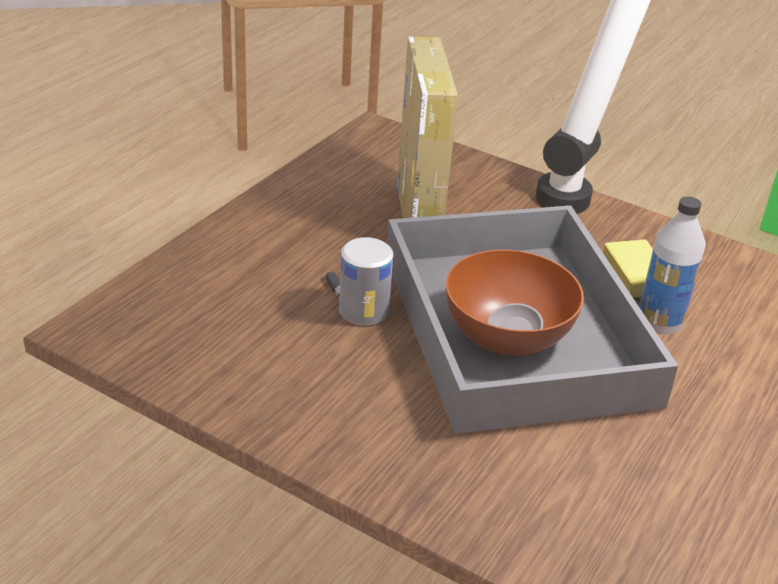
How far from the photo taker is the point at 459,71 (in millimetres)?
3732

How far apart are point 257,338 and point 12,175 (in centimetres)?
172.6

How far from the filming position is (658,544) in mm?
1314

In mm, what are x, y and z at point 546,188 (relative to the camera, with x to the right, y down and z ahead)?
(269, -177, 1893)

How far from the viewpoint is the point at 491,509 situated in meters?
1.342

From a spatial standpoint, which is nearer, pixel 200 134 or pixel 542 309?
pixel 542 309

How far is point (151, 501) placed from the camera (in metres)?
2.119

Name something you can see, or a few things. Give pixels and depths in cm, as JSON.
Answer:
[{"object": "bowl", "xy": [509, 284], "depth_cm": 165.6}, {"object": "bottle", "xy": [674, 269], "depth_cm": 157.3}]

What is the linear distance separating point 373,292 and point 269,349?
0.167 metres

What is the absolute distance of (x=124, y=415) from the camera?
230.3 centimetres

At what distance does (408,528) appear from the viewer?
4.301 ft

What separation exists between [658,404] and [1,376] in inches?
58.32

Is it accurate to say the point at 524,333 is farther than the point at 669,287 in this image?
No

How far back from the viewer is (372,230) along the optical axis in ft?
5.968

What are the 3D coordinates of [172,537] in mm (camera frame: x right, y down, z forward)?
(-399, 452, 2052)

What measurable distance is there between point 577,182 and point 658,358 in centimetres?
47.3

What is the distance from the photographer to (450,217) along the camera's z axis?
67.97 inches
